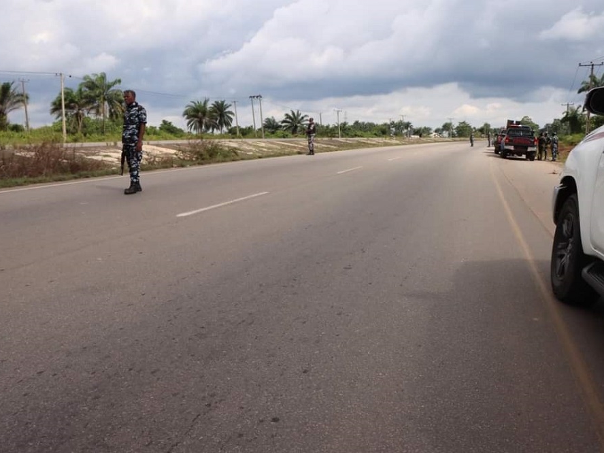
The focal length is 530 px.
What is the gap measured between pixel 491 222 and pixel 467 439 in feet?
21.3

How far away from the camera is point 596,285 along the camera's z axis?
11.8 ft

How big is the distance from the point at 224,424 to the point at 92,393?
0.82 meters

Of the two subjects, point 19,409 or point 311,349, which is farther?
point 311,349

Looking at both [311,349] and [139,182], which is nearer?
[311,349]

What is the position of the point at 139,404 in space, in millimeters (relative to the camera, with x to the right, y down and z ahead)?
(-879, 960, 2840)

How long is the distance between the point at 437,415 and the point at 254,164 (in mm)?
18883

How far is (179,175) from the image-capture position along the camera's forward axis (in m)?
15.4

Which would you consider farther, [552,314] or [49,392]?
[552,314]

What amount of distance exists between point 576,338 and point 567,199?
57.8 inches

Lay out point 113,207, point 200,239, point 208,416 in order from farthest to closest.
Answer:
point 113,207 → point 200,239 → point 208,416

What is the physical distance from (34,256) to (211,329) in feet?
10.1

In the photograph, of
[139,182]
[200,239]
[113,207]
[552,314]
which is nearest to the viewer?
[552,314]

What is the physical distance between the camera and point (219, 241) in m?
6.59

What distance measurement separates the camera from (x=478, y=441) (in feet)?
8.41

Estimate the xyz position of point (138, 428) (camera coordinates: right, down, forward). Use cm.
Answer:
(-82, 101, 263)

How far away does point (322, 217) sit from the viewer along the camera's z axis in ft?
27.7

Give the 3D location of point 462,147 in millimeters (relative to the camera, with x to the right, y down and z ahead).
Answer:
(16134, -7879, 52906)

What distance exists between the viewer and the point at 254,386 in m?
3.05

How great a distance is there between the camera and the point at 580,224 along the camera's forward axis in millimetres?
4086

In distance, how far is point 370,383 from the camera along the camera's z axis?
3.11 m

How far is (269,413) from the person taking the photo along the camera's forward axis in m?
2.78

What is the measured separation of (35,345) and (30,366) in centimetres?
32
